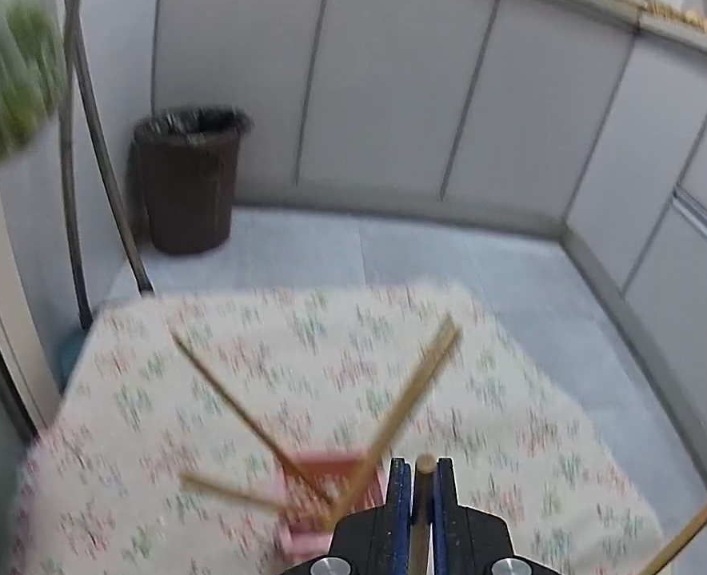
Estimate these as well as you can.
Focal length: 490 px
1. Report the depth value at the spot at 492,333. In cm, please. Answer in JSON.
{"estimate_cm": 62.8}
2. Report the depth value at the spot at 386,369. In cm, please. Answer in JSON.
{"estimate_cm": 55.0}
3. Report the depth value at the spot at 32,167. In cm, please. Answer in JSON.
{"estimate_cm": 61.6}
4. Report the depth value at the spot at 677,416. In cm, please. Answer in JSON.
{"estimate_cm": 89.2}
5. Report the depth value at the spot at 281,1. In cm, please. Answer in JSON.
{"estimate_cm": 103.5}
